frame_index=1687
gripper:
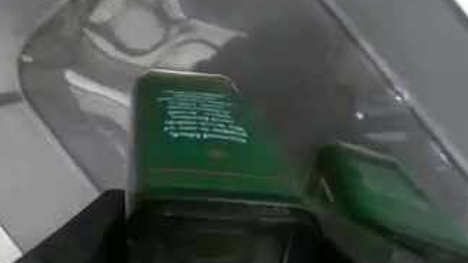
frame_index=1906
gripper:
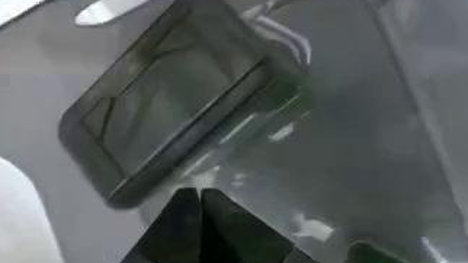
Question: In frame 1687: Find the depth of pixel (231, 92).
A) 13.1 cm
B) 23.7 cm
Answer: A

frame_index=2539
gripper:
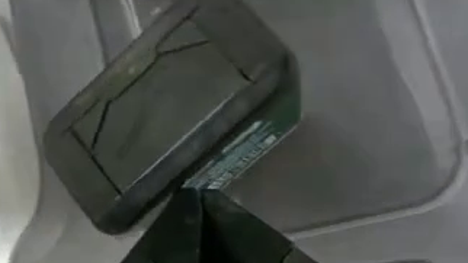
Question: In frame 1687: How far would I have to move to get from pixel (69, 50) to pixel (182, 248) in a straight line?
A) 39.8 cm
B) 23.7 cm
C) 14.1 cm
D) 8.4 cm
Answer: C

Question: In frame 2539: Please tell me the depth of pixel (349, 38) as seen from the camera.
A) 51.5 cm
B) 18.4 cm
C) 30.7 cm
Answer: B

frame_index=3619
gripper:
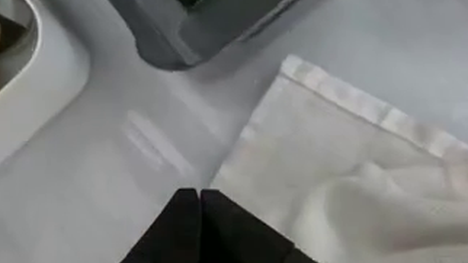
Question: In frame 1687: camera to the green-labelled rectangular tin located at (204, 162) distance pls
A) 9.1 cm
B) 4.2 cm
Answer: A

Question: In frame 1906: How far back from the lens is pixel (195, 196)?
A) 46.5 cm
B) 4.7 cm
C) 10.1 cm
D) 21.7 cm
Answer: C

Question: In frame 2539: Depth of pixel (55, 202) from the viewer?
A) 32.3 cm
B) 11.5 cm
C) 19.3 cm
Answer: C

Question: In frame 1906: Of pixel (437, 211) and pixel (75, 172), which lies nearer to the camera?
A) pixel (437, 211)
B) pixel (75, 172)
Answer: A

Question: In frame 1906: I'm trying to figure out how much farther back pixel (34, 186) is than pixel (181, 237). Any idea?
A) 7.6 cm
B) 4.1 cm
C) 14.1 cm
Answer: C

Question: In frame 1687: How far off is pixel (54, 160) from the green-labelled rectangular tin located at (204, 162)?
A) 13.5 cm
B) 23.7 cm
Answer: A

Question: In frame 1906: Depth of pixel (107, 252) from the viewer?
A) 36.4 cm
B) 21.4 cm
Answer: B

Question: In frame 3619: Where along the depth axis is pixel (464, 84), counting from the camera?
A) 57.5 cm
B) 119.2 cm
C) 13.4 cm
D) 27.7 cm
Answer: D

